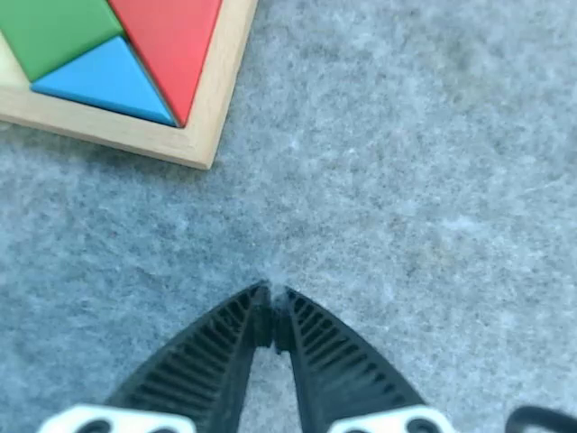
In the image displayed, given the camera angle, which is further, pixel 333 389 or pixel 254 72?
pixel 254 72

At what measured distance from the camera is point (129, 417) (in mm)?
73

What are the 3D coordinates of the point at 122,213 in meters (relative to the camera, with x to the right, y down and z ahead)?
(-0.059, -0.001, 0.137)

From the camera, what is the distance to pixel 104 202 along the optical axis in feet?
0.449

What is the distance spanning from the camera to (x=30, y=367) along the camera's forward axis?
0.128m

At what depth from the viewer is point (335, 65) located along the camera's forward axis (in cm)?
14.6

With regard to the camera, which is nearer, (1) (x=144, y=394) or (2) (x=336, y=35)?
(1) (x=144, y=394)

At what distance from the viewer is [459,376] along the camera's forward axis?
0.134m

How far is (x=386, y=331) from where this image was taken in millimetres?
135

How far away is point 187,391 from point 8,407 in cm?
8.4

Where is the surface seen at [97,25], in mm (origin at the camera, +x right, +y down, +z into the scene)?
(-66, -62, 133)

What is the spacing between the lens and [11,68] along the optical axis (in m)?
0.139

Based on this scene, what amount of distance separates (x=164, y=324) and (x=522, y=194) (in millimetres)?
129

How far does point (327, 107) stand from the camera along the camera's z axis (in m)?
0.144

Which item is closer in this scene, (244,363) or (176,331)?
(244,363)

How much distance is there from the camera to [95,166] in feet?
0.455

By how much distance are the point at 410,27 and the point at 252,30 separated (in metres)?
0.057

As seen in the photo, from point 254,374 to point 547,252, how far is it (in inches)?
4.22

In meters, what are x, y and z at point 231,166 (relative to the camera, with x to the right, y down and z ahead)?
(-0.023, -0.017, 0.140)

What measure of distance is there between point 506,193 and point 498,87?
0.039m

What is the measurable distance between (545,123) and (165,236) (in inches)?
5.50
